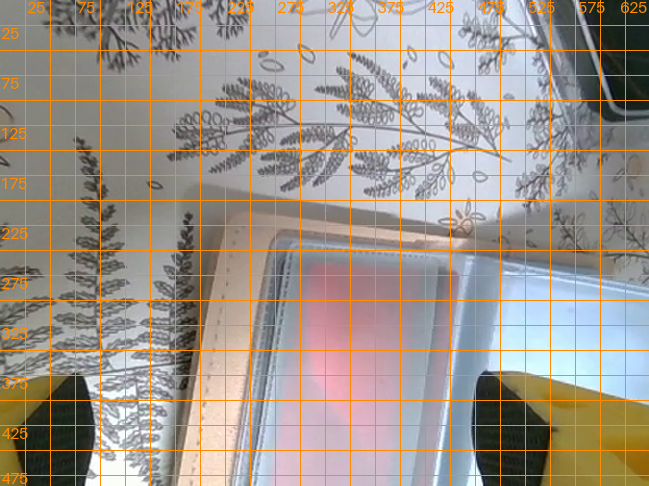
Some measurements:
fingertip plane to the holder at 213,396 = 0.031 meters.
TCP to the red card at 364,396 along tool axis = 0.045 meters.
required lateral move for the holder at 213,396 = Left.
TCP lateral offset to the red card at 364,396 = Right: 0.023 meters.
